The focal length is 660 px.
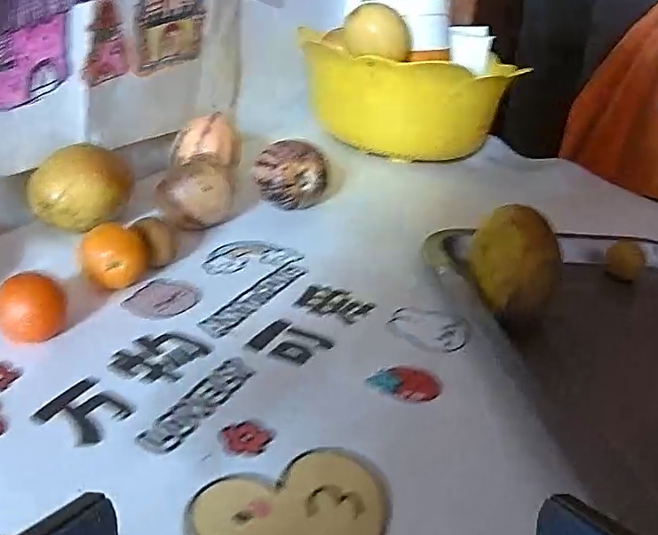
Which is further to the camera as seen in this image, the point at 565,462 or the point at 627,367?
the point at 627,367

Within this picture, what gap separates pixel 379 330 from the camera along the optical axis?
0.314 metres

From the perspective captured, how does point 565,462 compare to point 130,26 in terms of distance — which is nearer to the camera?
point 565,462

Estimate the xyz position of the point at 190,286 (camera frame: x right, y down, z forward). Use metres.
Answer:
(-0.070, 0.009, 0.331)

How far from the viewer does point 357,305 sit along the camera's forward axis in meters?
0.334

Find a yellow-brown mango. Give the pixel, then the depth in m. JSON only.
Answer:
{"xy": [517, 262], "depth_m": 0.321}

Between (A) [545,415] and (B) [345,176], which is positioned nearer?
(A) [545,415]

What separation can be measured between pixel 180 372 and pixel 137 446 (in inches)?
1.90

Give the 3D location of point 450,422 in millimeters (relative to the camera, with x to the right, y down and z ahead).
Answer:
(48, 61, 253)

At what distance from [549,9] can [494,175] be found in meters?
0.397

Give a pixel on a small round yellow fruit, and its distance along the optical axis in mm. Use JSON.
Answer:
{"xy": [625, 259], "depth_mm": 393}

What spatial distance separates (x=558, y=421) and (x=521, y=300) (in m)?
0.093

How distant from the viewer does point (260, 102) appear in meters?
0.602

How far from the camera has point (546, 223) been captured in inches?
13.44

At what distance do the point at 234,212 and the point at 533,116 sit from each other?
613mm

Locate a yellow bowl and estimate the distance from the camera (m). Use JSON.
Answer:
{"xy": [401, 102], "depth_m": 0.534}

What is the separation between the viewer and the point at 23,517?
7.02 inches

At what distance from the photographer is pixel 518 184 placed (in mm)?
578

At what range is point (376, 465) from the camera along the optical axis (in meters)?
0.226

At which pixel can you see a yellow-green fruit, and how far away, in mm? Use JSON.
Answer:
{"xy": [79, 187], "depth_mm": 348}

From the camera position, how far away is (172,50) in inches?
18.01
